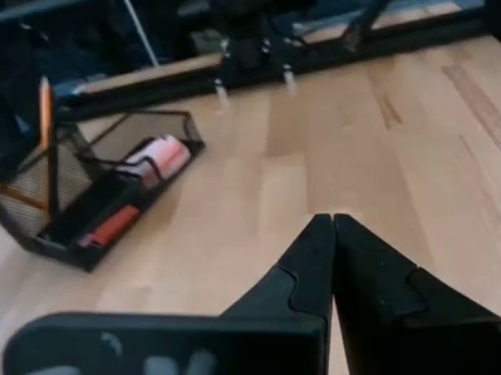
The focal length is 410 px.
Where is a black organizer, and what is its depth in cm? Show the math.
Location: (98, 190)
Edges: (21, 246), (167, 111)
Size in the image = √((167 − 21)² + (246 − 111)²) = 199 px
Actual size ≈ 21.7 cm
Depth = focal length × actual size / size in the image = 410 × 21.7 / 199 = 44.7 cm
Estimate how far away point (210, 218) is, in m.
0.406
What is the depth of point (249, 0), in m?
0.545
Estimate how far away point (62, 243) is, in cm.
38.9
